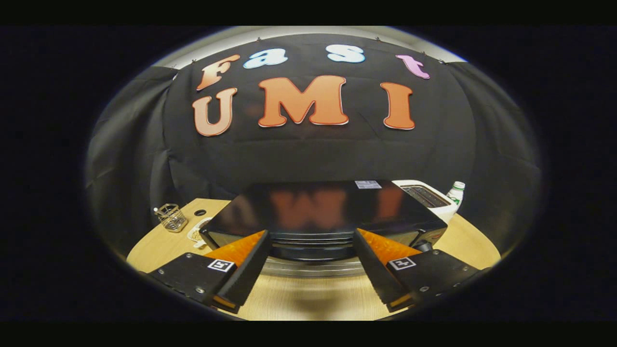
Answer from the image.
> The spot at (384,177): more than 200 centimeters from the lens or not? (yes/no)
no
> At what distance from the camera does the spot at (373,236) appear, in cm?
11.8 centimeters
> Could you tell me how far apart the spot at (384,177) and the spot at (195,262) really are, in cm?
84.8 centimeters
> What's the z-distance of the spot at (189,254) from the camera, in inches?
2.9 inches
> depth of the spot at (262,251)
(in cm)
13.3 centimeters
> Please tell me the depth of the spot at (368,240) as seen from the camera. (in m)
0.114 meters
